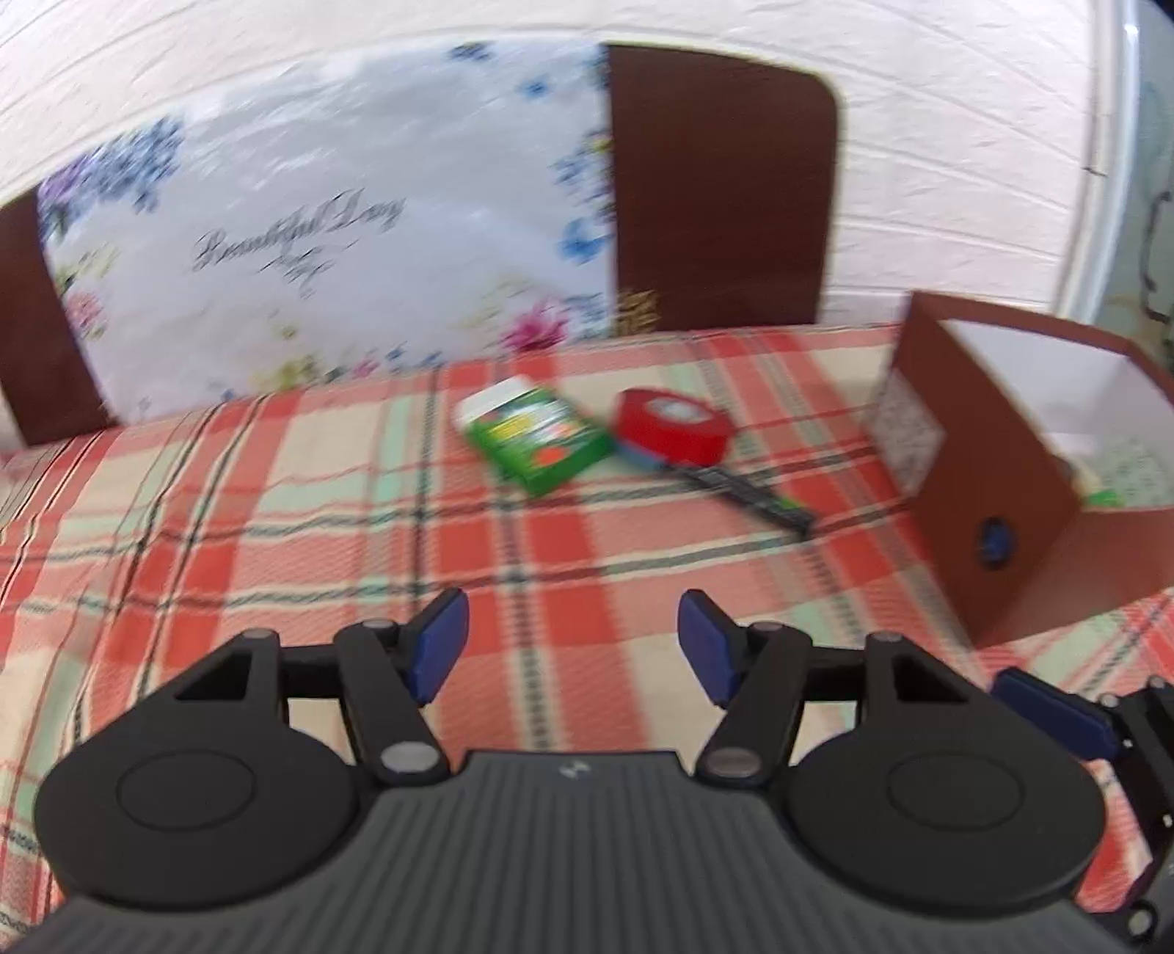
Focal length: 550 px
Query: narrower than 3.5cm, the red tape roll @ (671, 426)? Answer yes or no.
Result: No.
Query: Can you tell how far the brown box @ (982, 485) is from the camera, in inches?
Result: ~7.8in.
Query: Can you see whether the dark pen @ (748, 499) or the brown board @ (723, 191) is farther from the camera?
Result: The brown board.
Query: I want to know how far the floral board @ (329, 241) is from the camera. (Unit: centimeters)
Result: ~33.0cm.
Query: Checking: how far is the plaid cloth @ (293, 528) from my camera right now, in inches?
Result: ~10.4in.
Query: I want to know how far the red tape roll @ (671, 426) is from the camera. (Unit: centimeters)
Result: ~27.3cm.
